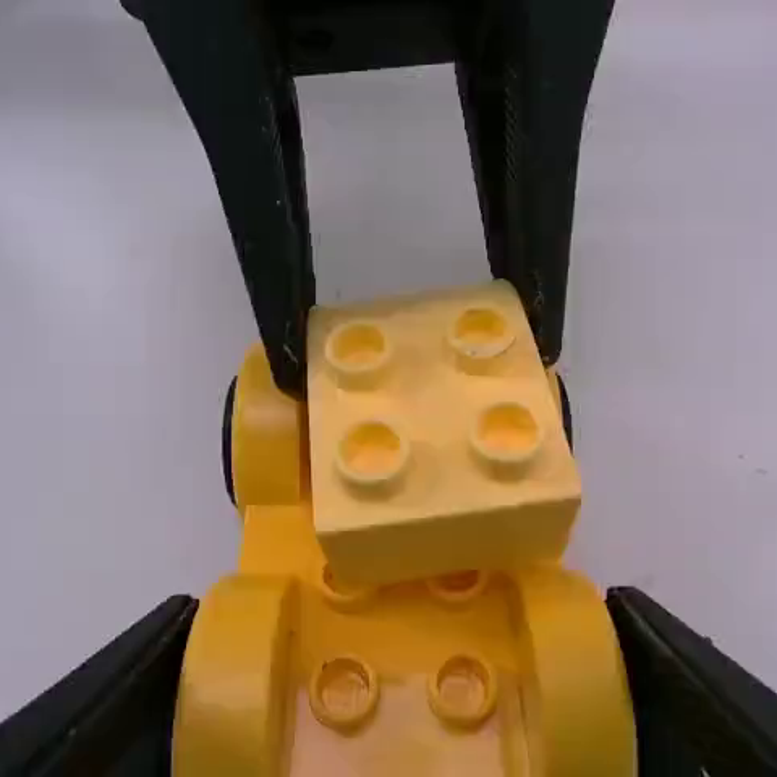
From the tips of the fingers, how far forward along the approach axis is the pale yellow four-stud block, in inches? -> 0.3 inches
Give me the fingertip distance to the yellow chassis. [inches] -> 0.3 inches
Relative to my fingertips, how far to the side is the pale yellow four-stud block, in inches? -> 0.1 inches right
In the wrist camera's image, what's the vertical gap between the pale yellow four-stud block and the gripper's pointing direction, in inches? -> 1.4 inches up
